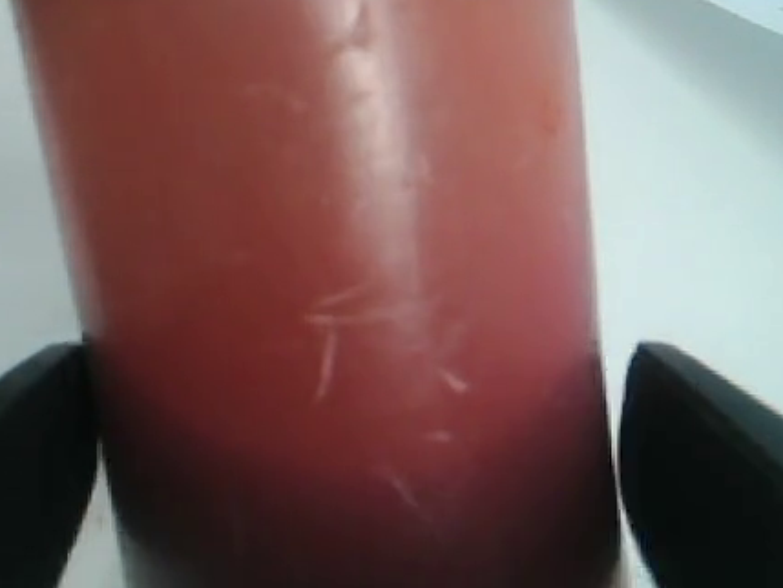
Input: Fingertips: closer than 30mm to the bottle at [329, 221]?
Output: no
